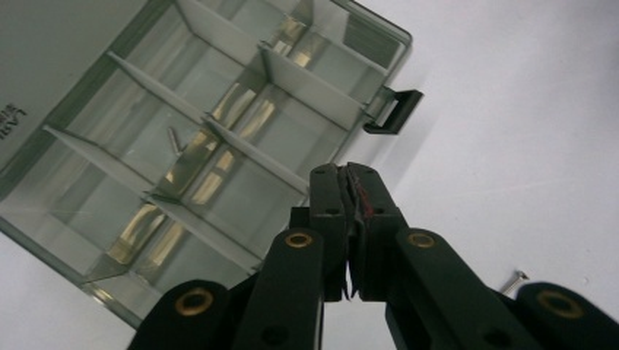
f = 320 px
How far is the screw located at (174, 137) from point (590, 40)? 28.9 centimeters.
Quick one: depth of the screw located at (174, 137)? 19.7 centimeters.
how far away is point (203, 175) from point (536, 43) 24.1 centimeters.
